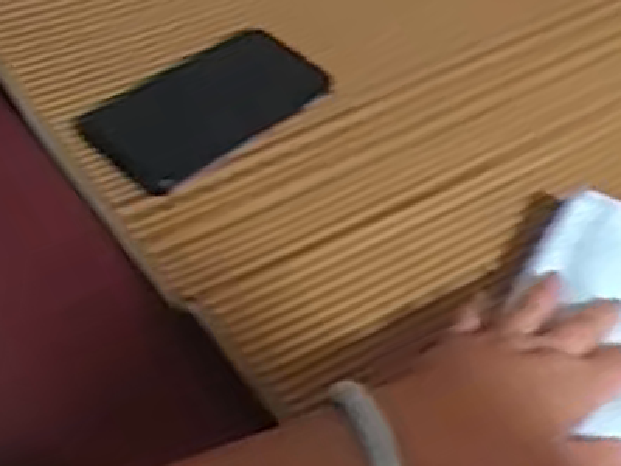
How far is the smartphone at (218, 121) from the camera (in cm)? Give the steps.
Edge pixels: (111, 164), (296, 50)
Real size parallel to the image plane ≈ 14.3 cm
Apparent size = √((296 − 111)² + (164 − 50)²) = 217 px
Focal length ≈ 1120 px
Distance from the camera = focal length × real size ÷ apparent size = 1120 × 14.3 ÷ 217 = 73.8 cm
